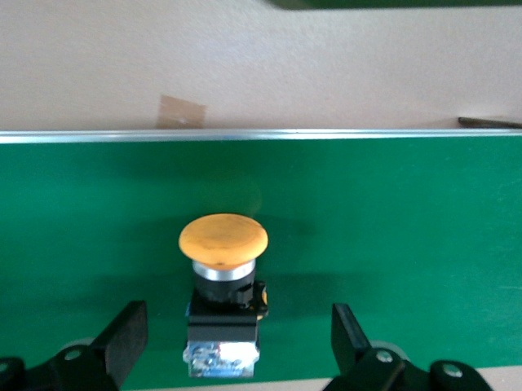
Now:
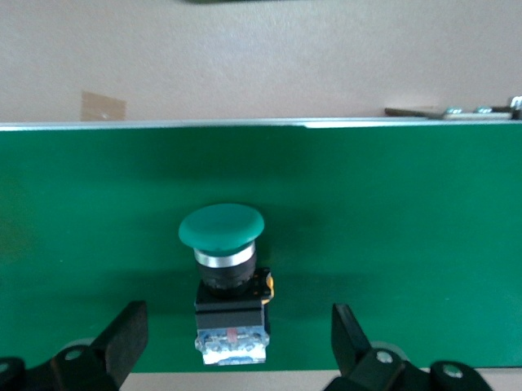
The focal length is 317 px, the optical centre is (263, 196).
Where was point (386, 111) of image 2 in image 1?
[459, 120]
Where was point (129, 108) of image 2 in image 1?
[208, 113]
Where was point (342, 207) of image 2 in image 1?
[452, 216]
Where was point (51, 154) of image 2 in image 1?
[172, 165]
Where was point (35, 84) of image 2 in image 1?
[111, 87]
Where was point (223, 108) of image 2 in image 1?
[304, 115]
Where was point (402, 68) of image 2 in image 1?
[478, 78]
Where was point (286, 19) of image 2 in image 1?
[375, 28]
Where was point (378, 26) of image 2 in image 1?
[461, 38]
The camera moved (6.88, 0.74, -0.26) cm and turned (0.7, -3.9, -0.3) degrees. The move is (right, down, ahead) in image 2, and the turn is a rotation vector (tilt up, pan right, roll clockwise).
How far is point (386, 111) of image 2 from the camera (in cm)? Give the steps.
In image 1: (459, 120)
Lens distortion: small
With the camera's turn undone = (459, 120) rotated by (-0.7, 3.9, 0.3) degrees = (490, 122)
Disparity in x = 490 - 386 = 104 px
Pixels from centre = 490 - 263 = 227 px
Depth = (focal length × move right - pixels from centre × move ahead) / disparity = (317 × 6.88 - 227 × (-0.26)) / 104 = (2180.96 - (-59.02)) / 104 = 2239.98 / 104 = 21.5 cm
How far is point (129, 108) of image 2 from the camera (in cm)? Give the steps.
In image 1: (208, 113)
Lens distortion: small
With the camera's turn undone = (208, 113) rotated by (-0.7, 3.9, 0.3) degrees = (231, 118)
Disparity in x = 231 - 129 = 102 px
Pixels from centre = 231 - 263 = -32 px
Depth = (focal length × move right - pixels from centre × move ahead) / disparity = (317 × 6.88 - (-32) × (-0.26)) / 102 = (2180.96 - 8.32) / 102 = 2172.64 / 102 = 21.3 cm
